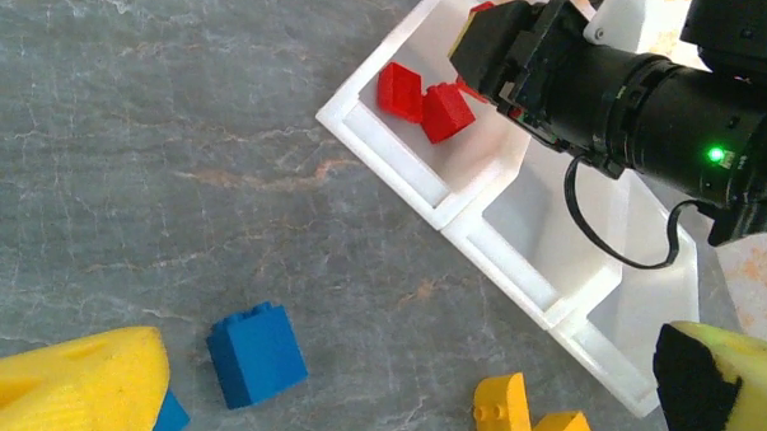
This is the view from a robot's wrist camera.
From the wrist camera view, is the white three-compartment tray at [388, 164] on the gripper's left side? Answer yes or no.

Yes.

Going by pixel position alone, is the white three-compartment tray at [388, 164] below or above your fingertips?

Above.

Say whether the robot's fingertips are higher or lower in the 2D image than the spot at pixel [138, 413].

Higher.

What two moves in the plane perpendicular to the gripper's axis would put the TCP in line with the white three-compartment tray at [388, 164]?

1.3 centimeters left; 7.9 centimeters down.

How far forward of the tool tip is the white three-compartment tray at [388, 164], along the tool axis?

24.3 centimeters.

